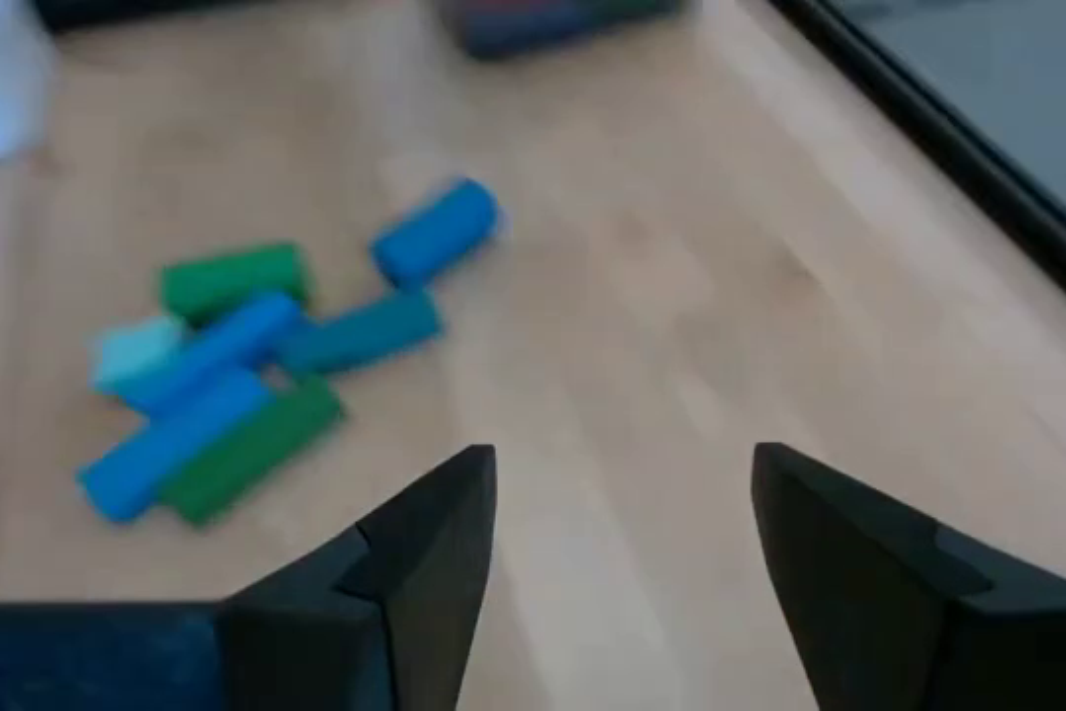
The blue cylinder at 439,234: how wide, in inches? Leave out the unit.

1.2

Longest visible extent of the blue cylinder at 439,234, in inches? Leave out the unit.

2.6

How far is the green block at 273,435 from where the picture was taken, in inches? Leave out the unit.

10.2

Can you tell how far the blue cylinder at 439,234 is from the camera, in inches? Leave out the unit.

12.1

